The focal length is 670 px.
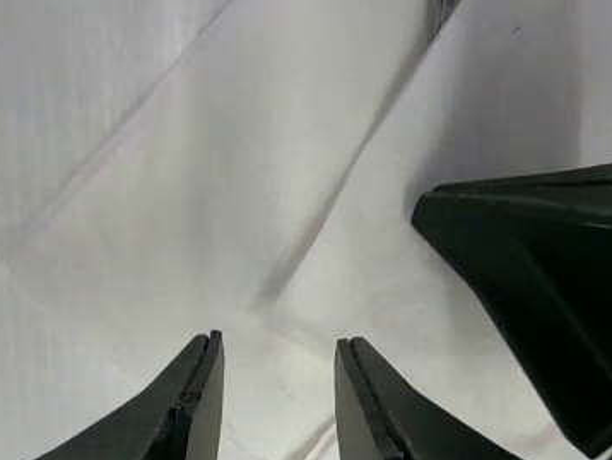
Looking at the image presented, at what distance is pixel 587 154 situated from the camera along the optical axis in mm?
223

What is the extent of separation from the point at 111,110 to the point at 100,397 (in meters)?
0.084

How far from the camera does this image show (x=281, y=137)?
193 millimetres

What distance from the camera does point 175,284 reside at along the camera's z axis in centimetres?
19.4

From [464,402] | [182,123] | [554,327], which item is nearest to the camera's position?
[554,327]

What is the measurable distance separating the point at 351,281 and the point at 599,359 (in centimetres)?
7.9

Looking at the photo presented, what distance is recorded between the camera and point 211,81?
7.25 inches

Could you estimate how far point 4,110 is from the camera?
0.172 m

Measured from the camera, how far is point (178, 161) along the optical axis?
0.187 metres

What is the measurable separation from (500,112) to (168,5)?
103 mm

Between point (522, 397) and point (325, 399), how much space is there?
0.246 ft

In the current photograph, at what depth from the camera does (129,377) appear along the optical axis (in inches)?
7.76

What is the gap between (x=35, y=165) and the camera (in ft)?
0.579

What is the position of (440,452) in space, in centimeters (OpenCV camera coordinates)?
(1.7, 2.8, 8.3)

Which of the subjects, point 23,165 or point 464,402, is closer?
point 23,165

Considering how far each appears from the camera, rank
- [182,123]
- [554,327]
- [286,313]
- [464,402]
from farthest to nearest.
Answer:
[464,402], [286,313], [182,123], [554,327]

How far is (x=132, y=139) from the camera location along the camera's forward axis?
0.182 m

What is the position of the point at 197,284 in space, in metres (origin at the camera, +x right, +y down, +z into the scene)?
(-0.032, 0.016, 0.196)

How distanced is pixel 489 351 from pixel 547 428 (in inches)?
1.74

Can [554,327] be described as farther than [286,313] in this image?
No

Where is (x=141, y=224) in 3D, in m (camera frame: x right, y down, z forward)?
(-0.046, -0.001, 0.188)

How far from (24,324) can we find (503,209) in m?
0.133

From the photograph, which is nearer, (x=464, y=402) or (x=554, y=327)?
(x=554, y=327)
